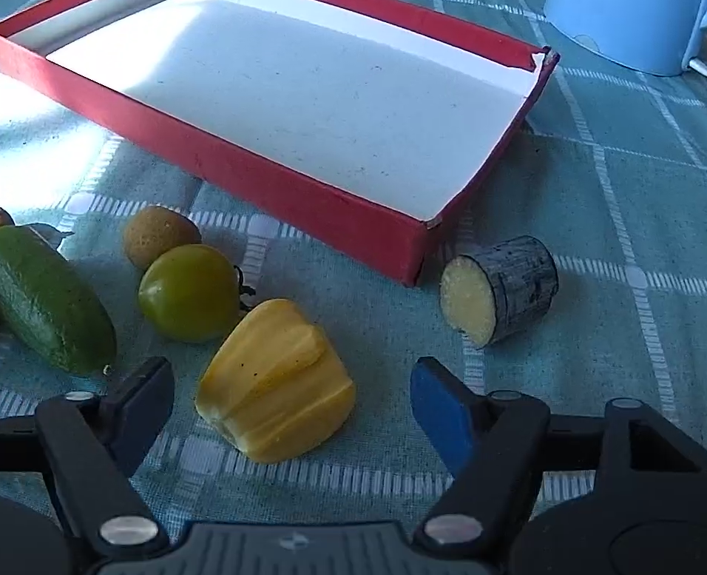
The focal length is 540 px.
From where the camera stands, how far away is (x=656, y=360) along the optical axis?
0.704 feet

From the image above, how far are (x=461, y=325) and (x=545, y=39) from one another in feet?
1.058

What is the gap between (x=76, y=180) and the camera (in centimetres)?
24.2

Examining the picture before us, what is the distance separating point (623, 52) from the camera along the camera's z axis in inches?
15.68

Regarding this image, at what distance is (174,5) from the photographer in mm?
375

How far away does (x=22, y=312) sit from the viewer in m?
0.164

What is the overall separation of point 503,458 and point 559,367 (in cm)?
14.4

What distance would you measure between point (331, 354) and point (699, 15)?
1.435 ft

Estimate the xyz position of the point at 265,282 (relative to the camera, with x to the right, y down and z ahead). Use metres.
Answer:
(-0.035, -0.002, 0.218)

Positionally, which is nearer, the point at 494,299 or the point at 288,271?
the point at 494,299

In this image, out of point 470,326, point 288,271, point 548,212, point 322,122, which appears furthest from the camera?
point 322,122

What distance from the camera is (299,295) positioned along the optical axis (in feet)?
0.709

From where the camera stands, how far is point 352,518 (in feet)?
0.532

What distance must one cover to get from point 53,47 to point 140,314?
246mm

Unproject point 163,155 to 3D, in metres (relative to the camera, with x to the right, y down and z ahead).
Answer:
(-0.090, -0.063, 0.249)

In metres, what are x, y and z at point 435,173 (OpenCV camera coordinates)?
(0.041, -0.055, 0.266)

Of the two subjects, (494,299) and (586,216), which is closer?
(494,299)

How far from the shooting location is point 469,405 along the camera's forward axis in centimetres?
9.9

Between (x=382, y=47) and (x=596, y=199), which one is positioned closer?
(x=596, y=199)

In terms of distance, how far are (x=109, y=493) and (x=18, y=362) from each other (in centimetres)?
14.7

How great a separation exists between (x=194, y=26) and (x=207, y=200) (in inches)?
7.35

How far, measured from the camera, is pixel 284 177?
0.696ft

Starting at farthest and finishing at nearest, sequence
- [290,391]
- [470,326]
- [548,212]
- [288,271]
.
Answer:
1. [548,212]
2. [288,271]
3. [470,326]
4. [290,391]
